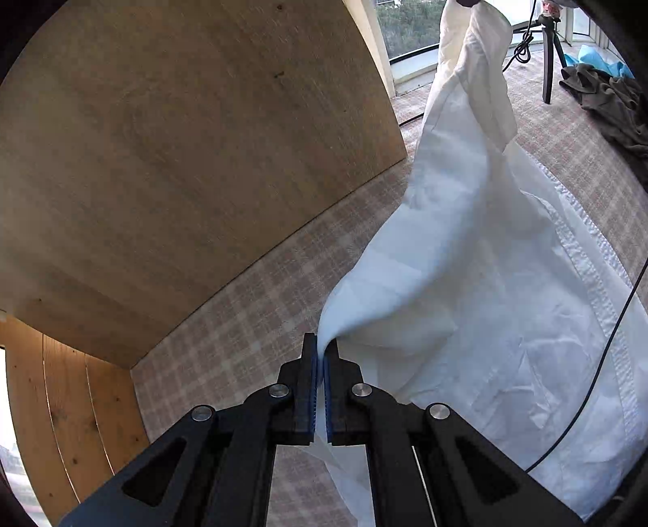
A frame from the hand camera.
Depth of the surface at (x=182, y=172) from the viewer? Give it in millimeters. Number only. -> 198
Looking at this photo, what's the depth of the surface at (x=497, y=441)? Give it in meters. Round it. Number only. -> 0.13
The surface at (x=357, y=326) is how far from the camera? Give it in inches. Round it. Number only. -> 5
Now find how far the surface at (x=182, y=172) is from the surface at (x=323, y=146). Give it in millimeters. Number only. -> 145
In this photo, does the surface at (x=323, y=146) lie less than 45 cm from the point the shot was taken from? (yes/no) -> yes
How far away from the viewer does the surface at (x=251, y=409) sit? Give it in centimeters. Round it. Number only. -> 7
